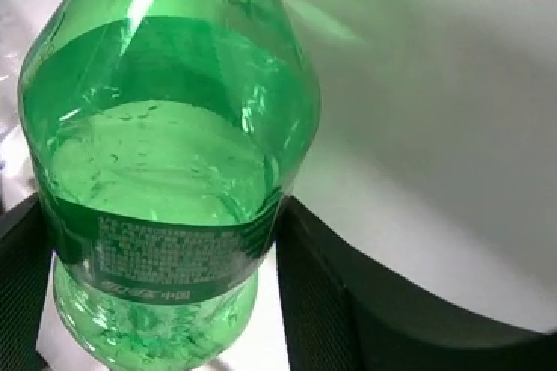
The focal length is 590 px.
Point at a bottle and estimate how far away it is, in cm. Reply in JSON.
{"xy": [169, 92], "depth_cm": 9.6}
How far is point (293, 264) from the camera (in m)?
0.118
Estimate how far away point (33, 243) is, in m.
0.125
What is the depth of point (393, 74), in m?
0.146
